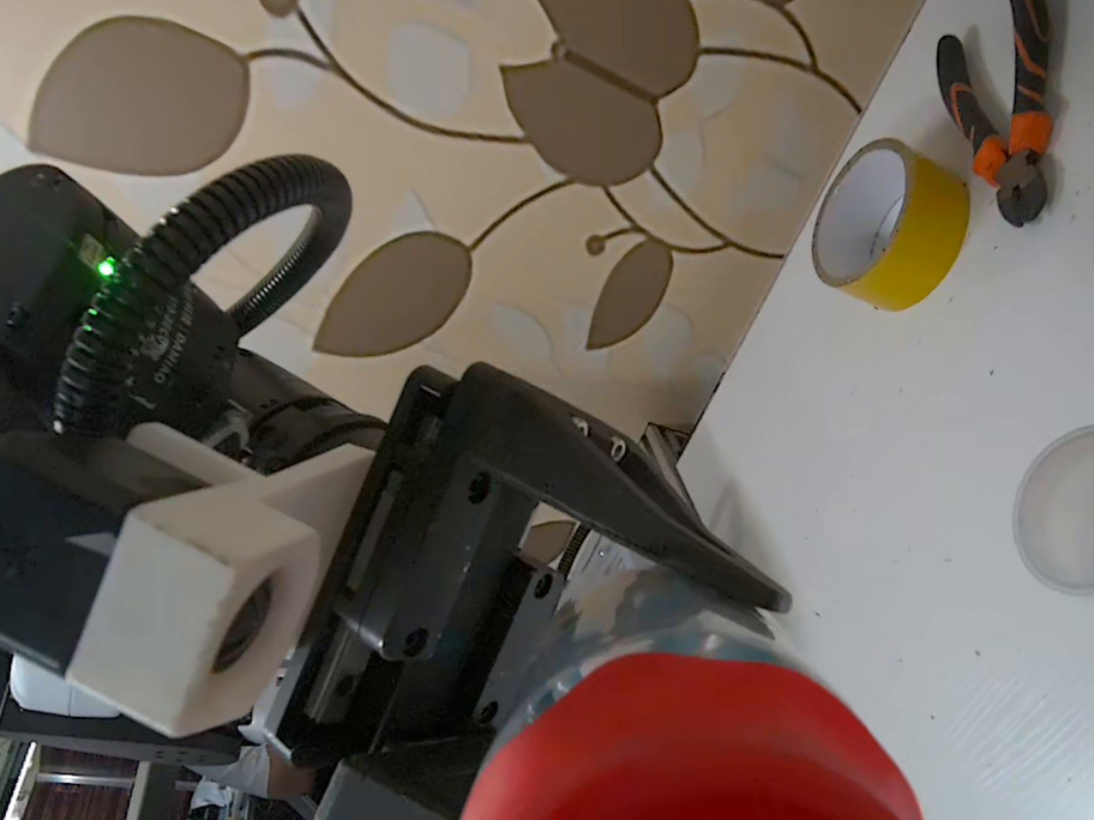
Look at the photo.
> To spot the yellow tape roll near the beginning of an edge-to-edge sweep of the photo, should the sweep begin at the left or right edge?
right
> If I add a logo on one half, which half keeps it off the yellow tape roll, right or left?
left
